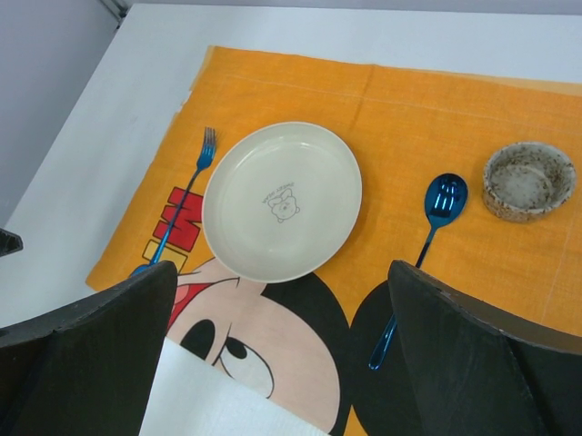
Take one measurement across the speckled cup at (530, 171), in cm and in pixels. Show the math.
Real size ≈ 7.4 cm
Endpoints: (530, 142), (530, 220)
Apparent size = 220 - 142 = 78 px
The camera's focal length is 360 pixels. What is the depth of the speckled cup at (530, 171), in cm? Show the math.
Distance = focal length · real size / apparent size = 360 · 7.4 / 78 = 34.2 cm
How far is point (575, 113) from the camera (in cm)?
35.7
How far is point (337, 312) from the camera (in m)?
0.373
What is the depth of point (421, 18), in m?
0.457
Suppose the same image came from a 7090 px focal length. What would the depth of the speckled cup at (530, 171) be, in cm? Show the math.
Distance = focal length · real size / apparent size = 7090 · 7.4 / 78 = 672.6 cm
